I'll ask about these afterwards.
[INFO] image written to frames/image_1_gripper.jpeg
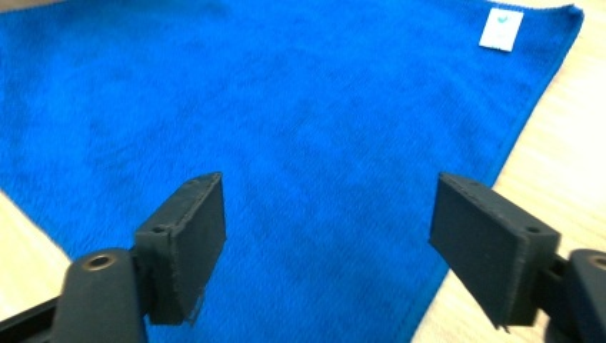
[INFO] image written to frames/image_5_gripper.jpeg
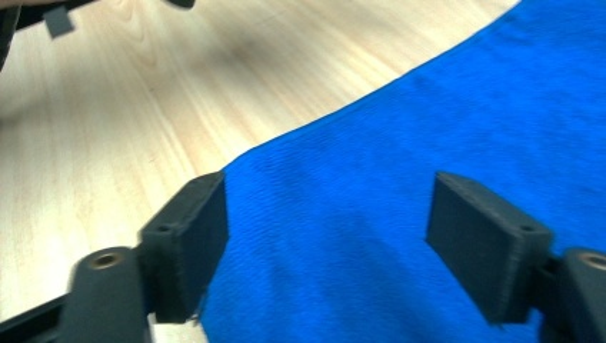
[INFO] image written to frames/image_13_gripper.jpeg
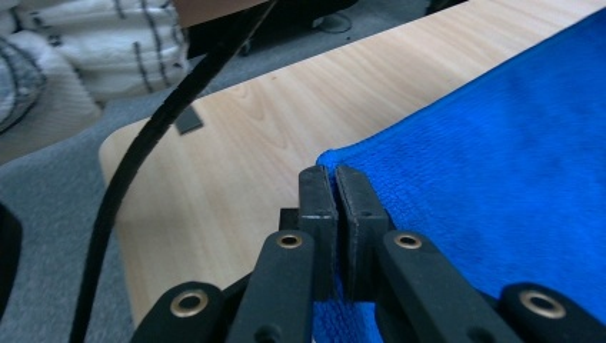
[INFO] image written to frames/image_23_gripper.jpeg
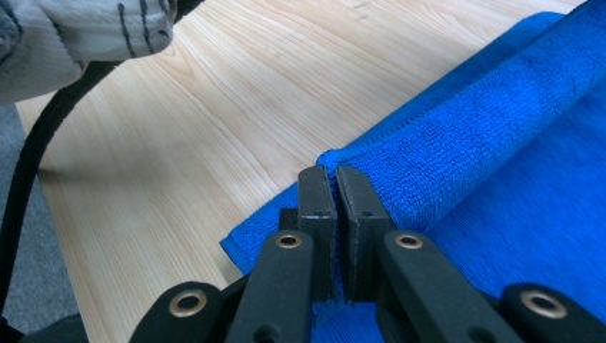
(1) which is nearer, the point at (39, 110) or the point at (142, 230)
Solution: the point at (142, 230)
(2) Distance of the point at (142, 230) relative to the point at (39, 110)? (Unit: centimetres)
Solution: 16.1 cm
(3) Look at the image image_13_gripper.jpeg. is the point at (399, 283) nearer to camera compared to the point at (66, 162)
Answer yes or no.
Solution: yes
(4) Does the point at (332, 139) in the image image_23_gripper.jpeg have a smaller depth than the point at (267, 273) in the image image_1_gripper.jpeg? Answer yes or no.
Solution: no
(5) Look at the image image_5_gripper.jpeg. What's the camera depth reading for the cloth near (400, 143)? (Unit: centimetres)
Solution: 17.2 cm
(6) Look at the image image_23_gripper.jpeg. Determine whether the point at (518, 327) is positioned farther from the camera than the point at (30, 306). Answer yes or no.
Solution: no
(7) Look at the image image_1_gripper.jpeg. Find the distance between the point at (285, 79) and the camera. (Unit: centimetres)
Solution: 19.4 cm
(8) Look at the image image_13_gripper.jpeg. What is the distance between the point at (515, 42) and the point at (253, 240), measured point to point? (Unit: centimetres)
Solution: 32.9 cm
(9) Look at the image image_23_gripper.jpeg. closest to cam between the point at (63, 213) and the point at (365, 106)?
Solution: the point at (63, 213)
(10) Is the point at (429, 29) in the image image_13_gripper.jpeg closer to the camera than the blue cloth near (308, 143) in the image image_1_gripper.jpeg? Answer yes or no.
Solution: no
